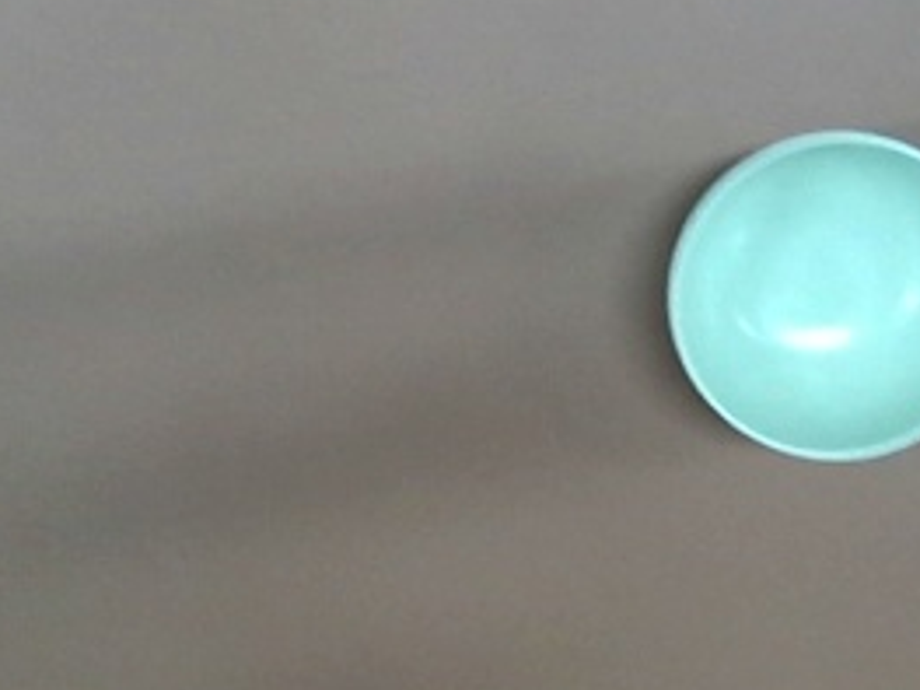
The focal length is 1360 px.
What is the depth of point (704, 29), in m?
0.577
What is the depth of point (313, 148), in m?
0.594
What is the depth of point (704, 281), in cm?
58.3
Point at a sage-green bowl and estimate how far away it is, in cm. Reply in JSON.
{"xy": [841, 295], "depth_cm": 59.4}
